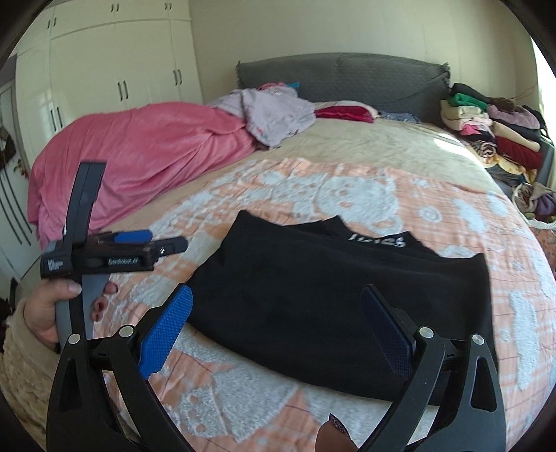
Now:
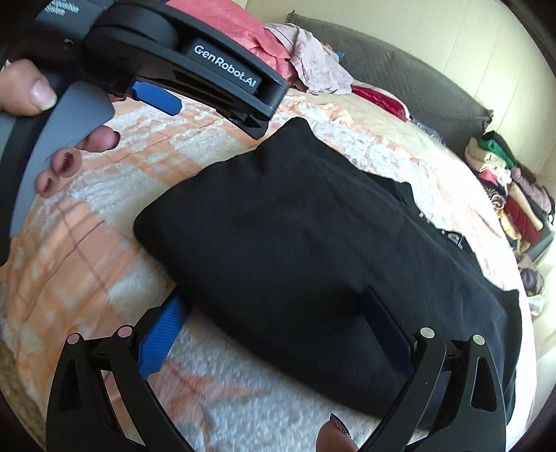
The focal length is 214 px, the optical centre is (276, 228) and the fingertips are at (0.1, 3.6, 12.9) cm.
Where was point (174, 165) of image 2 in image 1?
[182, 268]
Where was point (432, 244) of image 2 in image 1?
[356, 265]
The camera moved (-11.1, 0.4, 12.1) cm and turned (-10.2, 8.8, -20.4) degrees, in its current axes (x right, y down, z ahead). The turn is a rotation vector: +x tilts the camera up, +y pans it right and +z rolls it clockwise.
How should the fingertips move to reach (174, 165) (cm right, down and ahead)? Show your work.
Same point in image 1: (182, 268)
Lens distortion: too large to triangulate
Depth by eye ≈ 17.9 cm
Right of the camera ≈ -9.6 cm
Down from the camera ≈ -5.9 cm
Offset = (right, down, depth) - fingertips = (-9.6, -5.9, 17.9) - (0.1, 3.6, 12.9) = (-9.7, -9.5, 5.0) cm
Would closing now pinch that exact spot? no
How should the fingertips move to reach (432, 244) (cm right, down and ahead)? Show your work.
Same point in image 1: (356, 265)
Lens distortion: too large to triangulate
Depth by eye ≈ 16.1 cm
Right of the camera ≈ 14.6 cm
Down from the camera ≈ 1.5 cm
Offset = (right, down, depth) - fingertips = (14.6, 1.5, 16.1) - (0.1, 3.6, 12.9) = (14.5, -2.1, 3.2) cm
Would closing now pinch that exact spot? no
